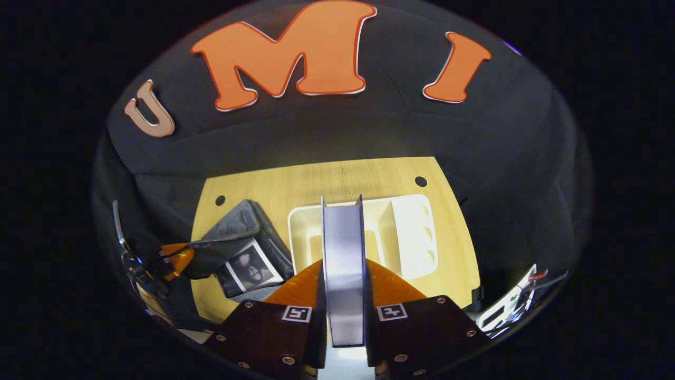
Which object, the pale page block @ column 344, row 274 or the slotted end panel @ column 414, row 235, has more distance to the camera?
The slotted end panel sits farther back.

Say whether pixel column 357, row 73 sits closer to the lens than pixel column 459, row 221 does.
Yes.

Could you tell me how far apart the pale page block @ column 344, row 274 and the slotted end panel @ column 414, row 235 really are?
Estimated: 0.305 m.

